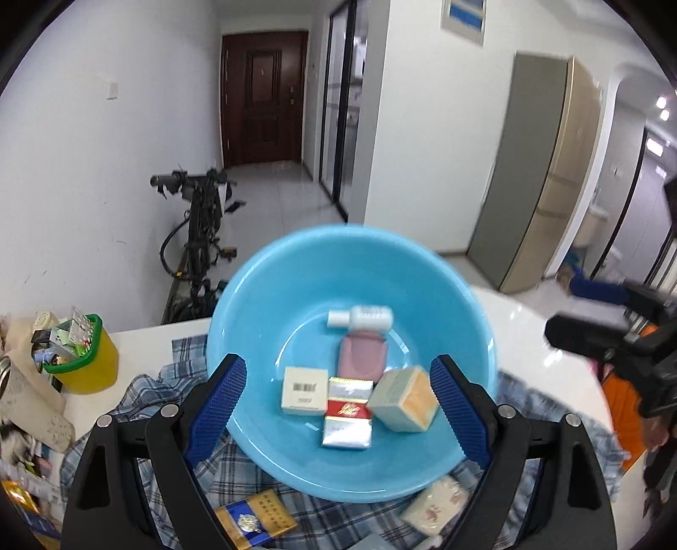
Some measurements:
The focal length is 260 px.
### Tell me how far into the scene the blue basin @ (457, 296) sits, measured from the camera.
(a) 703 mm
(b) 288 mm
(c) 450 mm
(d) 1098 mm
b

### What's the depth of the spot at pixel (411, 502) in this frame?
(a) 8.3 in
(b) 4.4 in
a

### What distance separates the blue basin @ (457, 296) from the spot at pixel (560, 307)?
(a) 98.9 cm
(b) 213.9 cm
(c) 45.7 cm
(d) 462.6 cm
b

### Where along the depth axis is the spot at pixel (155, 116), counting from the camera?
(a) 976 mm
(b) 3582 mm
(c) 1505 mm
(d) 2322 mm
a

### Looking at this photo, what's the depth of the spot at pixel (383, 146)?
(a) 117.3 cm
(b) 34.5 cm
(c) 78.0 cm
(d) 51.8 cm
a

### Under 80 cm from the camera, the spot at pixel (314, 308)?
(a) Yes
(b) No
a

